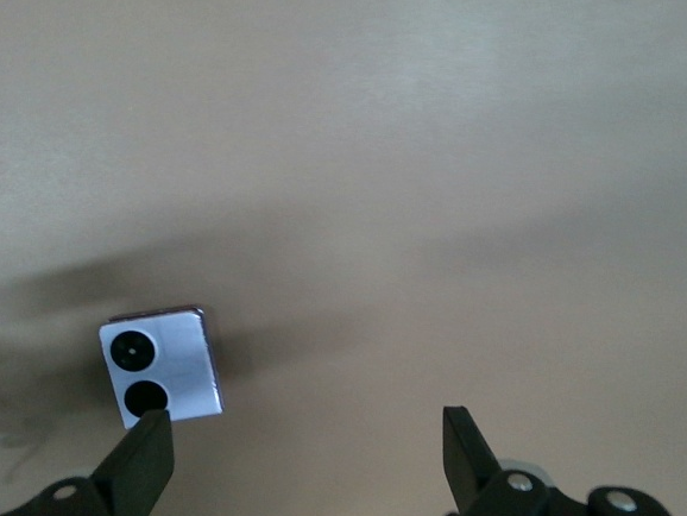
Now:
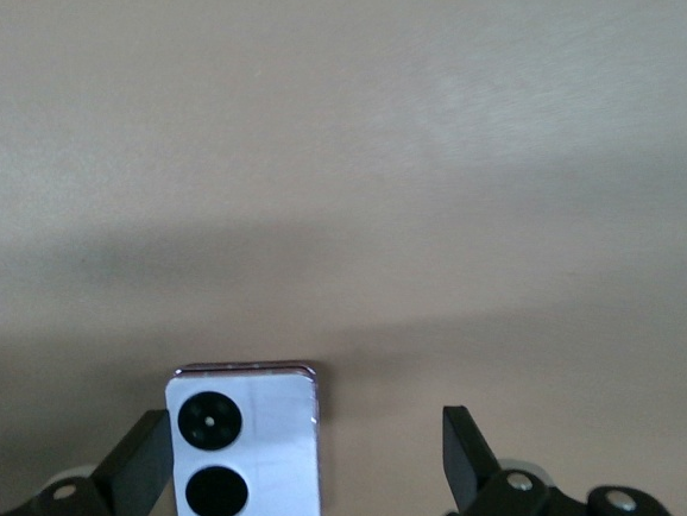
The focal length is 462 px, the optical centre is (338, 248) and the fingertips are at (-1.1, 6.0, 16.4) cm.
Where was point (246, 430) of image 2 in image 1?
[159, 355]
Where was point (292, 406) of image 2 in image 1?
[188, 334]
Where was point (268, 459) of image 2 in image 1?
[177, 372]
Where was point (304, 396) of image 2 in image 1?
[195, 327]
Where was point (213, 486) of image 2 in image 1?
[142, 395]
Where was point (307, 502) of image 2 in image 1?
[209, 399]
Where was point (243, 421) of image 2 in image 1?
[155, 348]
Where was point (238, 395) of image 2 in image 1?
[149, 331]
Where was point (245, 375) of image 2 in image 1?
[152, 317]
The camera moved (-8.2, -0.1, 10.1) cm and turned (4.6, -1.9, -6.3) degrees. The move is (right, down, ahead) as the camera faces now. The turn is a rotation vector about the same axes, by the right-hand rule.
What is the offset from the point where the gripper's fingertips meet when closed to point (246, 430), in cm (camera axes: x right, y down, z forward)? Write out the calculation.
Match in image 1: (159, 355)
Lens distortion: small
Without the rotation = (159, 355) rotated by (-4.6, 1.9, 6.3) degrees = (160, 373)
Disparity in x = 160 − 246 = -86 px
Pixels from centre = 160 − 338 = -178 px
Depth = (focal length × move right − pixels from centre × move ahead) / disparity = (462 × (-8.2) − (-178) × 10.1) / (-86) = (-3788.4 − (-1797.8)) / (-86) = -1990.6 / (-86) = 23.1 cm
Right of the camera = (x − centre x) × depth / focal length = (246 − 338) × 23.1 / 462 = -4.6 cm
Down from the camera = (y − centre y) × depth / focal length = (430 − 248) × 23.1 / 462 = 9.1 cm
Offset = (right, down, depth) − fingertips = (-4.6, 9.1, 23.1) − (-1.1, 6.0, 16.4) = (-3.5, 3.1, 6.7) cm
Between the fingers? no
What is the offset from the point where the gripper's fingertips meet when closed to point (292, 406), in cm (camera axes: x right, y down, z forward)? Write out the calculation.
Match in image 1: (188, 334)
Lens distortion: small
Without the rotation = (188, 334) rotated by (-4.6, 1.9, 6.3) degrees = (192, 355)
Disparity in x = 192 − 292 = -100 px
Pixels from centre = 192 − 338 = -146 px
Depth = (focal length × move right − pixels from centre × move ahead) / disparity = (462 × (-8.2) − (-146) × 10.1) / (-100) = (-3788.4 − (-1474.6)) / (-100) = -2313.8 / (-100) = 23.1 cm
Right of the camera = (x − centre x) × depth / focal length = (292 − 338) × 23.1 / 462 = -2.3 cm
Down from the camera = (y − centre y) × depth / focal length = (406 − 248) × 23.1 / 462 = 7.9 cm
Offset = (right, down, depth) − fingertips = (-2.3, 7.9, 23.1) − (-1.1, 6.0, 16.4) = (-1.2, 1.9, 6.7) cm
Between the fingers? no
